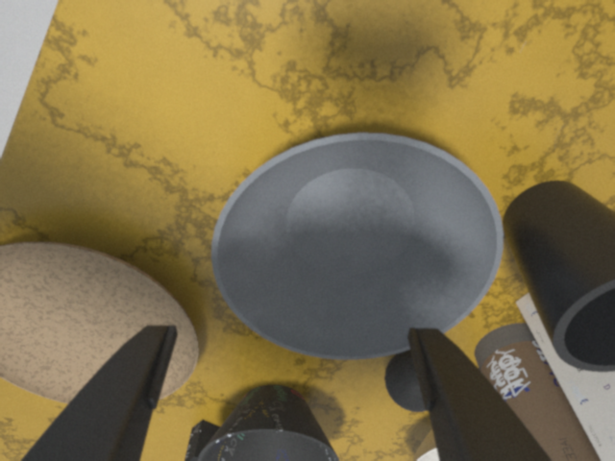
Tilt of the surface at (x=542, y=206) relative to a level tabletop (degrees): 84
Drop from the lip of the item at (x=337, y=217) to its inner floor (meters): 0.034
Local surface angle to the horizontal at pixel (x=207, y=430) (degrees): 90
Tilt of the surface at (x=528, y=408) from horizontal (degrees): 90
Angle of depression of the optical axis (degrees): 55
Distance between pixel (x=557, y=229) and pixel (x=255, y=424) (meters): 0.208
